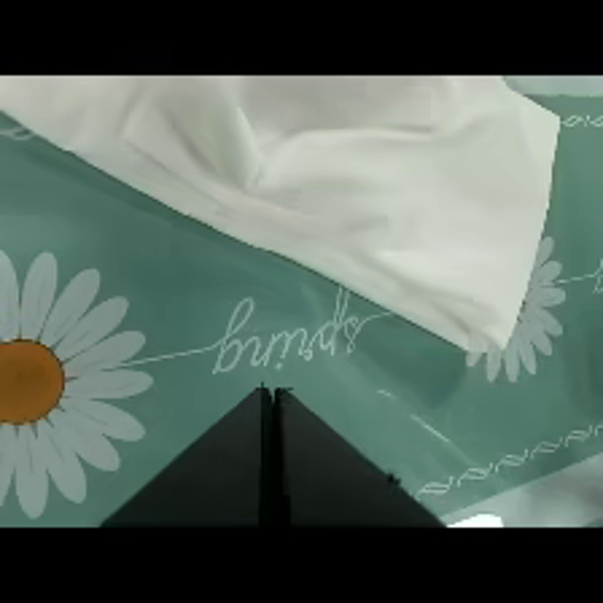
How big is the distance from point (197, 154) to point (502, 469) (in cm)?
28.7

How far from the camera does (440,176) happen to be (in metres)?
0.42

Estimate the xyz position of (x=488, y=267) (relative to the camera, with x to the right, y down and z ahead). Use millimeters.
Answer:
(141, -30, 439)

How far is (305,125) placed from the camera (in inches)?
14.64

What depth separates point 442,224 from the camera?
0.42 metres

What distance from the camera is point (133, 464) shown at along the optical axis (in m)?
0.32

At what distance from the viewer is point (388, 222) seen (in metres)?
0.40

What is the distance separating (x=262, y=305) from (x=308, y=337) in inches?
1.34

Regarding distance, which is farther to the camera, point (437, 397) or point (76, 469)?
point (437, 397)

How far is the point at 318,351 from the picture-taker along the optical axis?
14.59 inches

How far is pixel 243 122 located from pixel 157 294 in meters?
0.11

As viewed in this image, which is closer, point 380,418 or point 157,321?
point 157,321

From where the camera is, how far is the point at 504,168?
0.45 metres

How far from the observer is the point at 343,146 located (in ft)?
1.26

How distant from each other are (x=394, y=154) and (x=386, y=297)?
0.09m

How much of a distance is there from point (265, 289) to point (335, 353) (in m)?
0.06

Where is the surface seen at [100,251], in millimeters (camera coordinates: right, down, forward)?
(-87, -29, 314)

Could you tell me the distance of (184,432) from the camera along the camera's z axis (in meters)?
0.33

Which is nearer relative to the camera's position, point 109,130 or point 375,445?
point 109,130

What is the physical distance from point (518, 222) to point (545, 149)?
0.06m

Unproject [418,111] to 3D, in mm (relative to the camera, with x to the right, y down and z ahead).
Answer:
(88, -128, 413)
